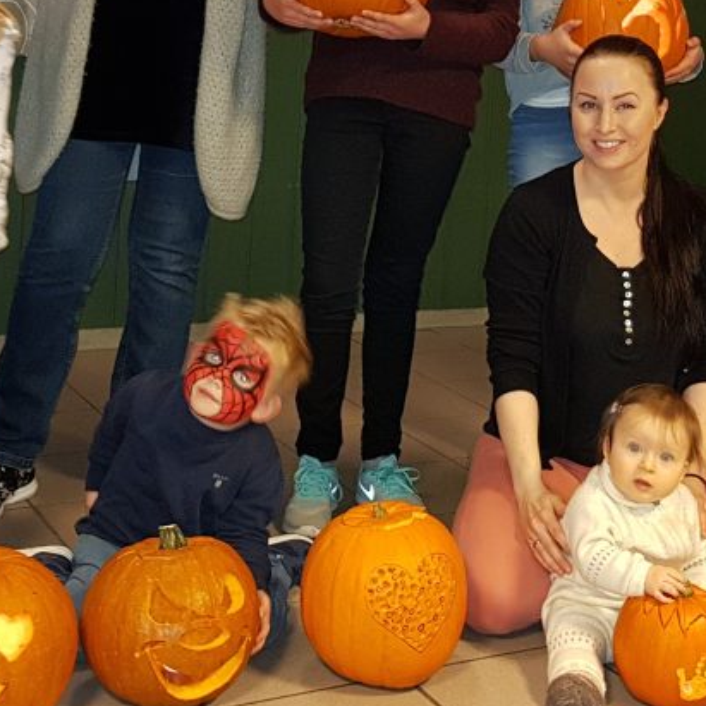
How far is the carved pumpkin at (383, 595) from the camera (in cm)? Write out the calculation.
Opposite edges: (386, 501), (386, 690)
Physical size ≈ 28.1 cm
Size in pixels = 690 − 501 = 189 px
Focal length ≈ 1500 px
Depth = focal length × physical size / size in pixels = 1500 × 28.1 / 189 = 223.0 cm
